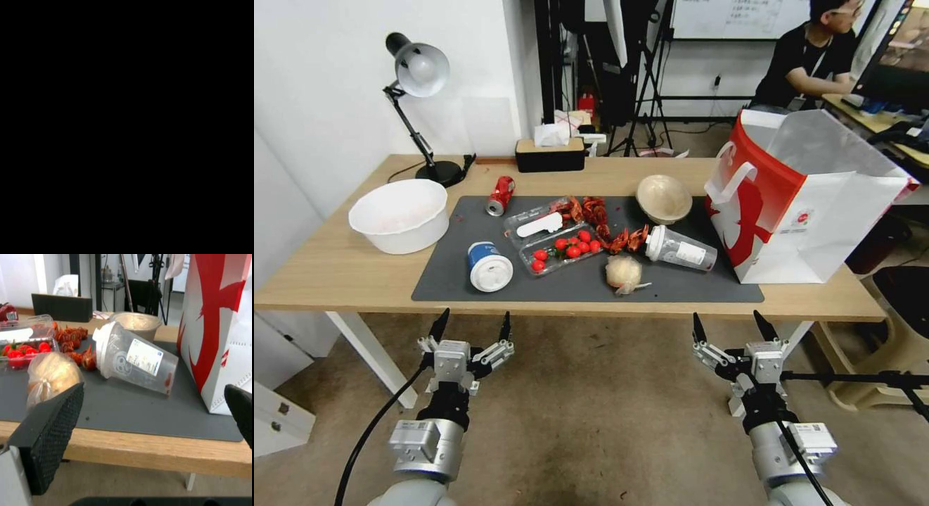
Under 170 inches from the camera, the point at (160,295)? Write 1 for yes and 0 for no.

1

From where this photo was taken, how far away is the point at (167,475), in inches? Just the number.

44.6

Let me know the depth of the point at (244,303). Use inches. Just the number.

8.7

